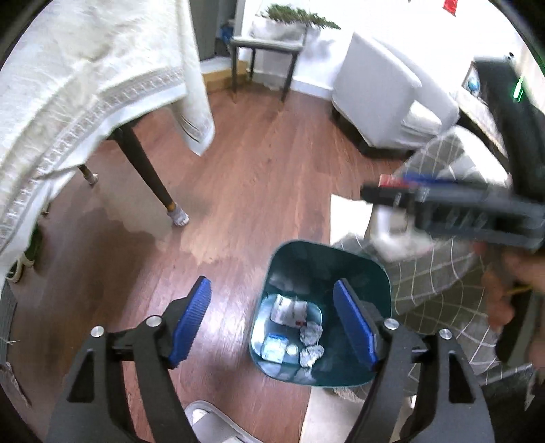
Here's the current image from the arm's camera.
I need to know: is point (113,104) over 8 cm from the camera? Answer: Yes.
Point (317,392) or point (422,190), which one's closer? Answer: Point (422,190).
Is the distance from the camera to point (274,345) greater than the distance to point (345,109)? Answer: No.
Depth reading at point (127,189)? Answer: 67.8 cm.
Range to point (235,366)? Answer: 44.2 cm.
